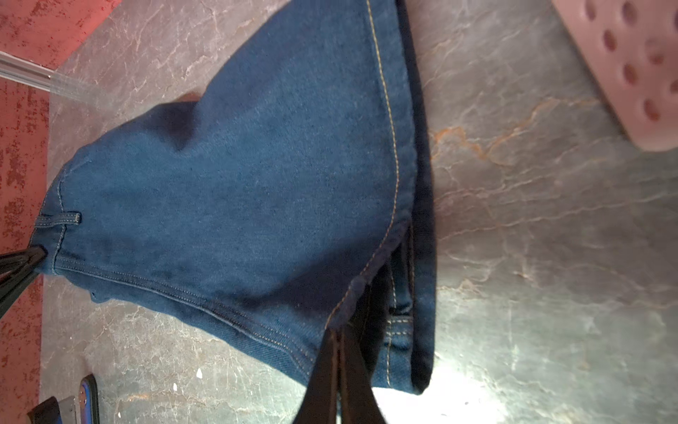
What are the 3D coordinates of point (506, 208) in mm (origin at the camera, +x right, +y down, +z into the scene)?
(92, 2, 128)

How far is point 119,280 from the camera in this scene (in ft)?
0.886

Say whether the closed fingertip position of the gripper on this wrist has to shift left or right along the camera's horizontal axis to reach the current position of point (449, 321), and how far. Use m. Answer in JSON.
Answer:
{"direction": "right", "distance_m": 0.068}

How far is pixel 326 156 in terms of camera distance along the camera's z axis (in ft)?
0.523

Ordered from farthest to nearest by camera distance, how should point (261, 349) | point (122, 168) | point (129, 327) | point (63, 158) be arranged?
point (63, 158) → point (129, 327) → point (122, 168) → point (261, 349)

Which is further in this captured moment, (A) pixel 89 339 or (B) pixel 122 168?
(A) pixel 89 339

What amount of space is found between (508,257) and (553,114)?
2.81 inches

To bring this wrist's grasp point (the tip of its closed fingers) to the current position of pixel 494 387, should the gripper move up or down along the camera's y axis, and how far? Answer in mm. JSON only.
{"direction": "down", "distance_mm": 40}

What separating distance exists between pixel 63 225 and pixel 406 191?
42.3 cm

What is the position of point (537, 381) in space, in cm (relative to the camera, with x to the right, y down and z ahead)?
(10.2, 8.2, 11.9)

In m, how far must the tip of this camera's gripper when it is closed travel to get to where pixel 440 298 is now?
0.079

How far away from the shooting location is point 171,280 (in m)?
0.241

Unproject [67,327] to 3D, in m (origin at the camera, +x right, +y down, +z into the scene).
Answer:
(-0.460, 0.197, 0.411)

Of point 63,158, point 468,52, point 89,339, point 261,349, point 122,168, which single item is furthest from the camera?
point 63,158

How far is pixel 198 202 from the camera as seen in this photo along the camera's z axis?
215mm

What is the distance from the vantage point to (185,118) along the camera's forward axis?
0.213 metres

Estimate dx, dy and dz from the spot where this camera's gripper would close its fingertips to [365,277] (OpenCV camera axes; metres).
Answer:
(0.019, -0.012, 0.043)

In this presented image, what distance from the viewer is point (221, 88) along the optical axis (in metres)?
0.184

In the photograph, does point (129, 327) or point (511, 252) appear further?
point (129, 327)

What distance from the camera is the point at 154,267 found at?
0.253 m

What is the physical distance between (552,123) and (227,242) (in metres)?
0.229

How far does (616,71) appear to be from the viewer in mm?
97

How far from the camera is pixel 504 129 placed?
0.426 feet

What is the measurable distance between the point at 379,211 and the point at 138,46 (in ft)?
1.353

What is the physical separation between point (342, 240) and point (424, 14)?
0.474 feet

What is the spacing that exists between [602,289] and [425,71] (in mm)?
138

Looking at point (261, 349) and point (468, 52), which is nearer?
point (468, 52)
